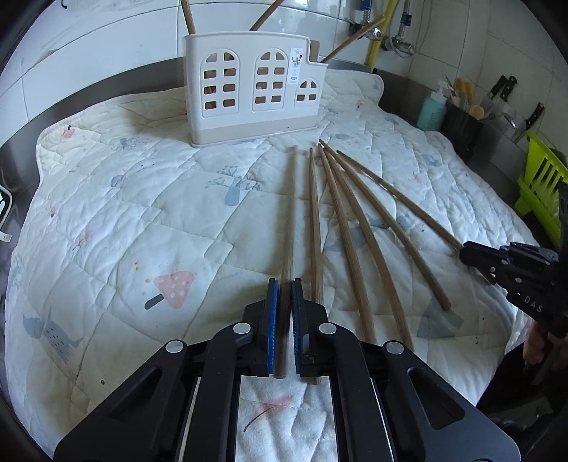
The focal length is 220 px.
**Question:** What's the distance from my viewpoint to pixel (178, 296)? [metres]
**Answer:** 0.118

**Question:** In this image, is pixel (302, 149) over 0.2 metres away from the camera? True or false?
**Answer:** True

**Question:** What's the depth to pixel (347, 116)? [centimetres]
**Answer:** 38.4

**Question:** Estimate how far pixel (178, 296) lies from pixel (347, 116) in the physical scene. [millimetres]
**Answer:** 421

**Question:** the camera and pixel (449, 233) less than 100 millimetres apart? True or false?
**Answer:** False

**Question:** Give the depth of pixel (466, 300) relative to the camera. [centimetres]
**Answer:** 13.1

